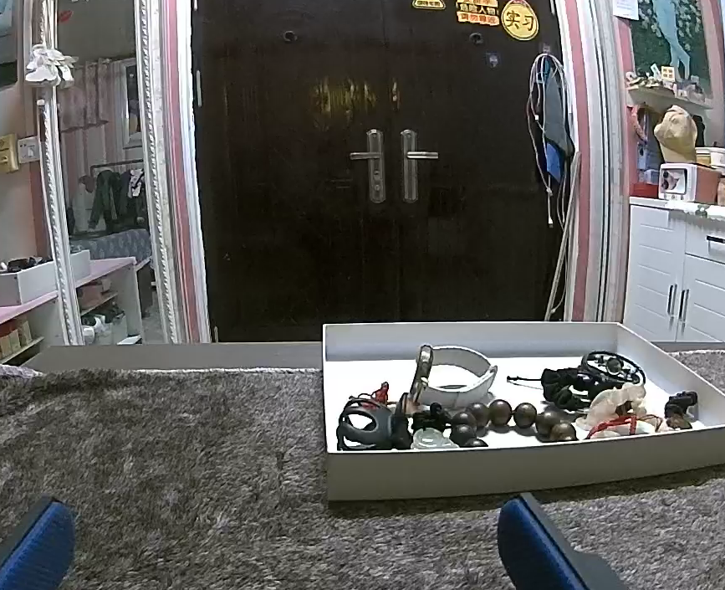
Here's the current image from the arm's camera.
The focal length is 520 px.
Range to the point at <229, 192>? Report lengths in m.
1.87
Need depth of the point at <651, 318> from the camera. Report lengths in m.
1.53
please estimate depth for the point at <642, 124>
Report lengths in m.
1.57
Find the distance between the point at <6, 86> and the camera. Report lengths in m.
1.40
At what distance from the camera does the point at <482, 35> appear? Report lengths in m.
1.81
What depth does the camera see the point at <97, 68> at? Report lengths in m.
1.47
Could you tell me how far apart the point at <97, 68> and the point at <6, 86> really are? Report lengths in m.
0.36
